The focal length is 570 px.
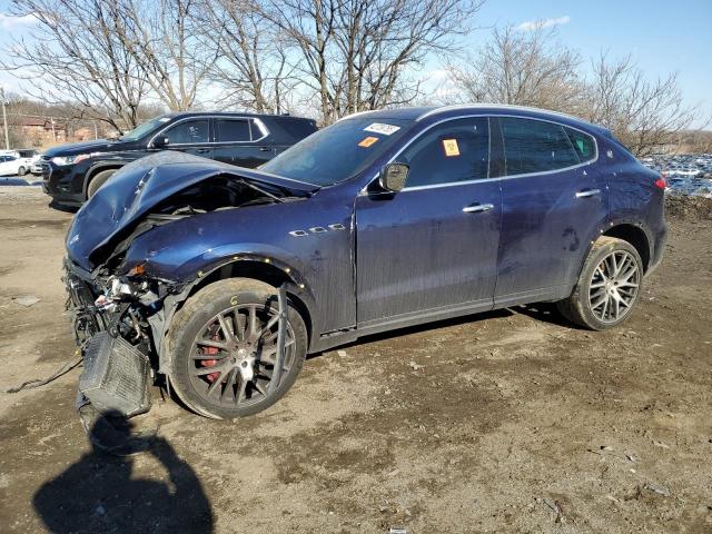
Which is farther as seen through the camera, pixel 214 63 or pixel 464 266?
pixel 214 63

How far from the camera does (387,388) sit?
379cm

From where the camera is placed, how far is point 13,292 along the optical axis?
5902 mm

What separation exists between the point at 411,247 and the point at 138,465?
6.77 ft

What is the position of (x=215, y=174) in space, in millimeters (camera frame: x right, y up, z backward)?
(-817, 539, -3314)

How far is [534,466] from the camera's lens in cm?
296

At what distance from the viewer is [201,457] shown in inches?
118

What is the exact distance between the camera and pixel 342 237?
3.57 m

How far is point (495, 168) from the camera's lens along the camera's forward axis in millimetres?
4133

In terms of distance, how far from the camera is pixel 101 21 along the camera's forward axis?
14188 millimetres

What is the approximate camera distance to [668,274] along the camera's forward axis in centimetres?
695

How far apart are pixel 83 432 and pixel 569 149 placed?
3947 millimetres

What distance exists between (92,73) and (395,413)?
14.1m

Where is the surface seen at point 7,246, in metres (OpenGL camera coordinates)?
(-4.90, 0.29, -8.02)

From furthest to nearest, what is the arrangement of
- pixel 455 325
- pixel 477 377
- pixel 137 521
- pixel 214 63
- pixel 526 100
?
1. pixel 526 100
2. pixel 214 63
3. pixel 455 325
4. pixel 477 377
5. pixel 137 521

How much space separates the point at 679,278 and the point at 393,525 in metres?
5.68

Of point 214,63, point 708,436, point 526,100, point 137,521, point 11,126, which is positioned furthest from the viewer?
point 11,126

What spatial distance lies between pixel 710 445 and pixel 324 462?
2.14 m

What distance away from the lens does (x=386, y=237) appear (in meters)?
3.70

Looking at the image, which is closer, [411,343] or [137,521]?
[137,521]

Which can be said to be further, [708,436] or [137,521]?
[708,436]

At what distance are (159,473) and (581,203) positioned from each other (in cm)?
352

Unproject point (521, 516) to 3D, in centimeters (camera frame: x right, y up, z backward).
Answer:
(75, -113, -258)
